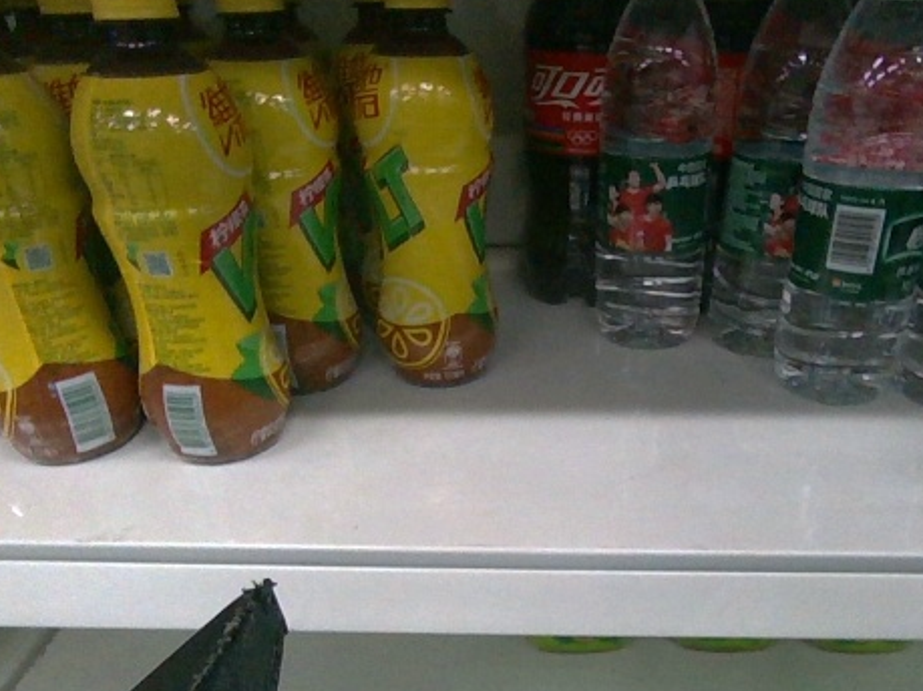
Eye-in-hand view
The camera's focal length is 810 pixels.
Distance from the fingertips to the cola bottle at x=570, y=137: 0.440m.
